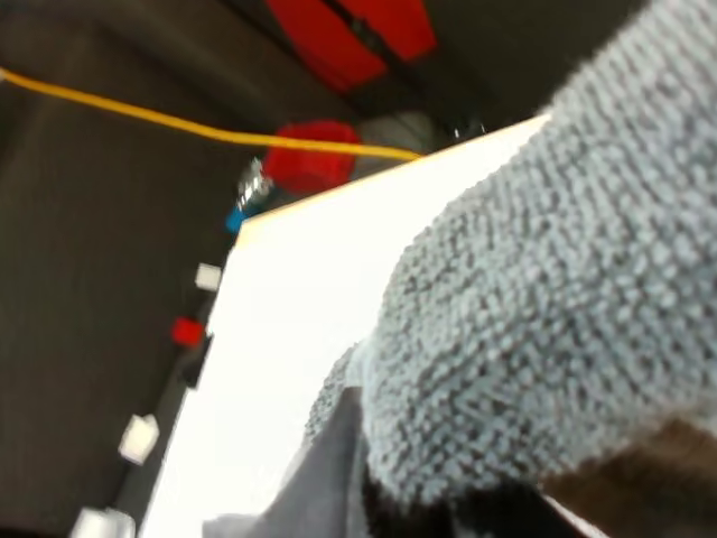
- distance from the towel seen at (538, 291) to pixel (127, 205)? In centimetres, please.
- 122.4 centimeters
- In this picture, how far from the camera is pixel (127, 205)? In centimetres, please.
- 121.6 centimeters
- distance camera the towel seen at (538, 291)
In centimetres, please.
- 8.3 centimeters
